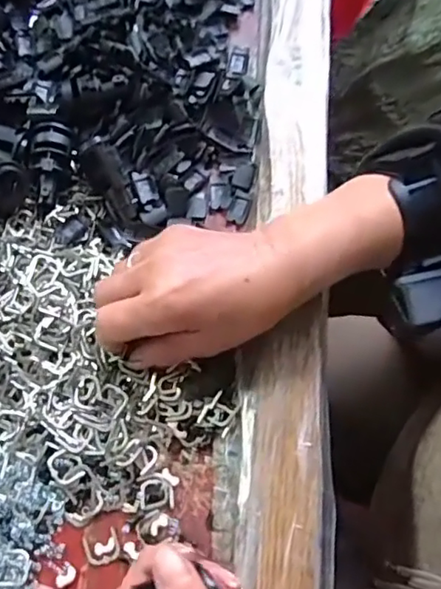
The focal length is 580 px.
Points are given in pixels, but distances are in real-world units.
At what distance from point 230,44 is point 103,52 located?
98mm

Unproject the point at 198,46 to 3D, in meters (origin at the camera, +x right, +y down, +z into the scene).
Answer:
(-0.018, -0.172, 0.419)

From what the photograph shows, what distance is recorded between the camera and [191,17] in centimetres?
43.4

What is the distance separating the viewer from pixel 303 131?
1.307ft

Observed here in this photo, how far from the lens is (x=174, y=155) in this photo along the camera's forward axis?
0.39m

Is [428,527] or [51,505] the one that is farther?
[428,527]

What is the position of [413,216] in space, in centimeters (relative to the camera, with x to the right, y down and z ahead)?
(9.4, -3.7, 31.0)

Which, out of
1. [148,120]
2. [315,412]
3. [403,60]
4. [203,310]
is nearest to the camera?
[203,310]

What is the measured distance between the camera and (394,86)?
55.7 centimetres

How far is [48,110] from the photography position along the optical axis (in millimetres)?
365

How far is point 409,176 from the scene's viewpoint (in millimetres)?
311

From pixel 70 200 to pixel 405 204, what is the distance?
195mm

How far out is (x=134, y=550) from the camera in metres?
0.30

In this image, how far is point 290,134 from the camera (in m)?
0.40

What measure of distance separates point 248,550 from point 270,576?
16mm

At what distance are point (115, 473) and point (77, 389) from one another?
52 mm

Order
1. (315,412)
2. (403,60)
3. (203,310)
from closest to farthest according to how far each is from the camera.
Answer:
(203,310) < (315,412) < (403,60)

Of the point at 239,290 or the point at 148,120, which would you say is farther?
the point at 148,120

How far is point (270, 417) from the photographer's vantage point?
0.32 m

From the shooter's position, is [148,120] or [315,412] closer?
[315,412]

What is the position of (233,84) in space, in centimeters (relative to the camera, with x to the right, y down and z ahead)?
(0.6, -14.5, 42.0)

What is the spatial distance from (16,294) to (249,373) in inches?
5.74

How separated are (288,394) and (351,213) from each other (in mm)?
102
